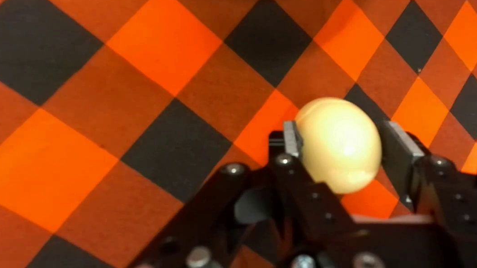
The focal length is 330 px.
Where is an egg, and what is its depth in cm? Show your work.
Location: (342, 145)
Edge pixels: (331, 97), (348, 193)
Apparent size = √((348 − 331)² + (193 − 97)²) = 97 px
Actual size ≈ 4.8 cm
Distance = focal length × actual size ÷ apparent size = 330 × 4.8 ÷ 97 = 16.3 cm
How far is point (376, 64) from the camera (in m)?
0.223
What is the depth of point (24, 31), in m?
0.144
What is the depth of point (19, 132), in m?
0.143
